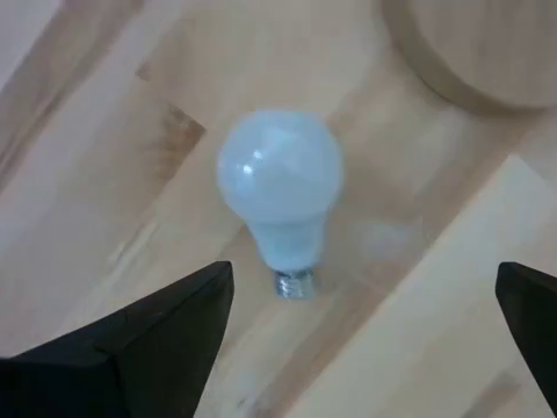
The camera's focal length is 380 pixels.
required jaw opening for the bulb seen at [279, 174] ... 0.047 m
